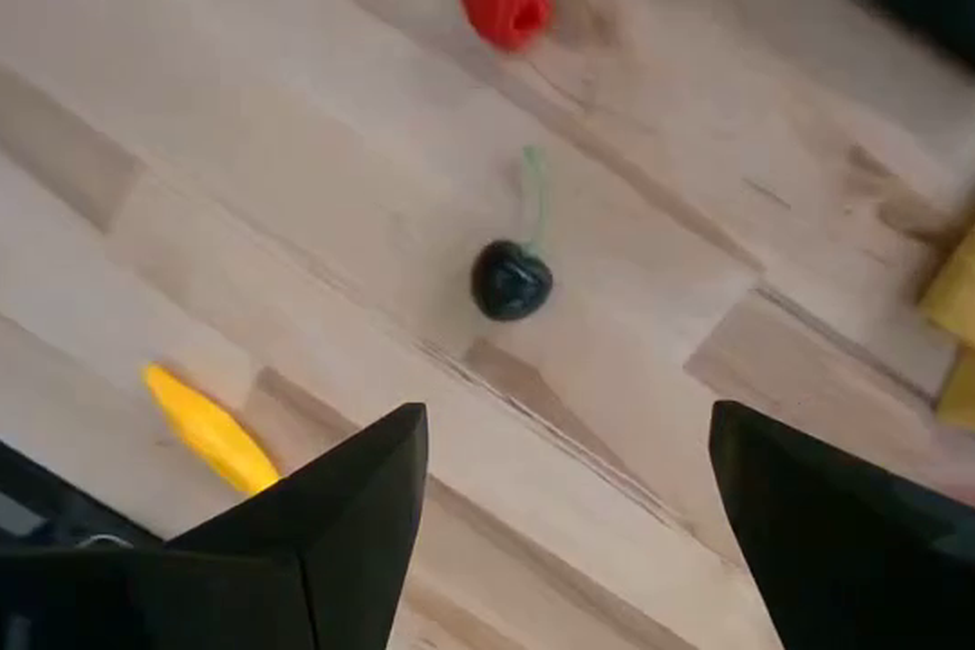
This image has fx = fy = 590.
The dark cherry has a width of 0.024 meters.
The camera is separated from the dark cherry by 0.179 meters.
